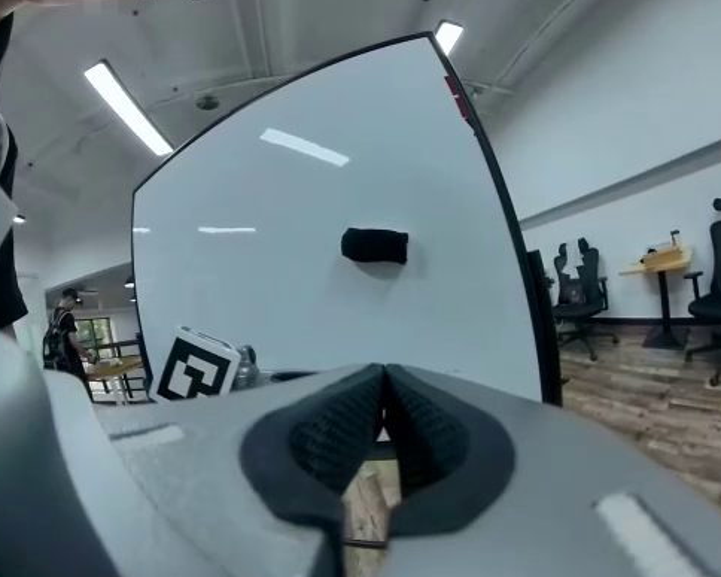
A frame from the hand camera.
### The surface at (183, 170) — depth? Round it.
22 inches

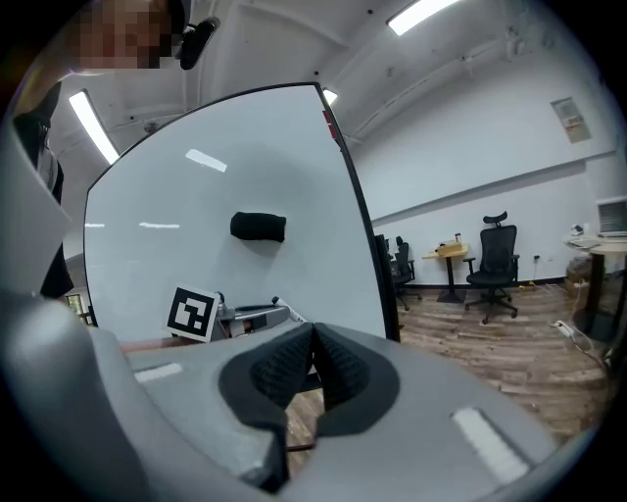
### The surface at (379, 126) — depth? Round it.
90 inches

